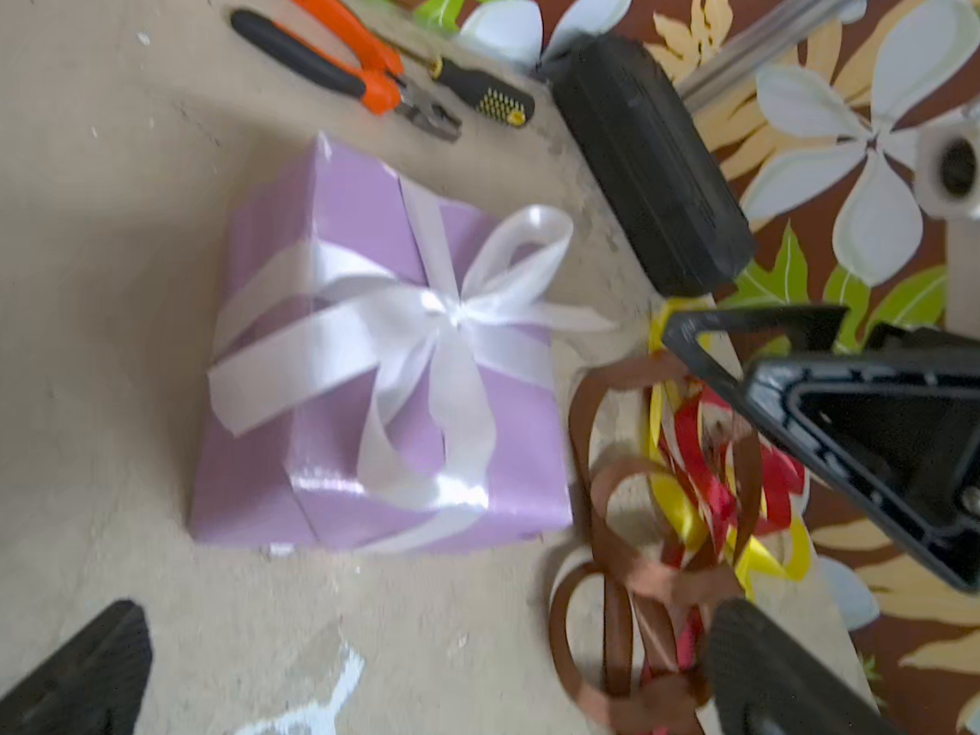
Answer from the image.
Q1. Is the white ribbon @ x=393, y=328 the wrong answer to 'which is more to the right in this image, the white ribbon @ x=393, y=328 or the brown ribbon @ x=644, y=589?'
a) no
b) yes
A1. b

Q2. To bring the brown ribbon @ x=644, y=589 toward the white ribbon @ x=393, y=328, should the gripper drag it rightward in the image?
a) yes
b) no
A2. b

